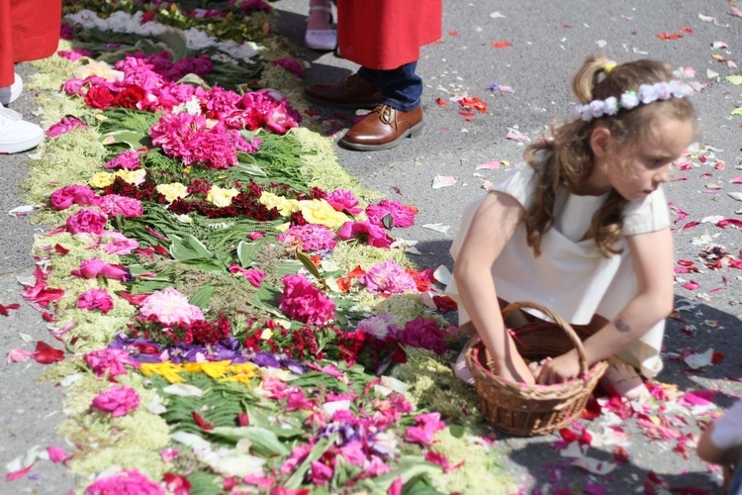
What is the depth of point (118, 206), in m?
3.463
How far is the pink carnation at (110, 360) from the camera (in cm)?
264.1
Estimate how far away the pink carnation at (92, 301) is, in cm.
291.4
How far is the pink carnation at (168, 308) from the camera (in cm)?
286.1
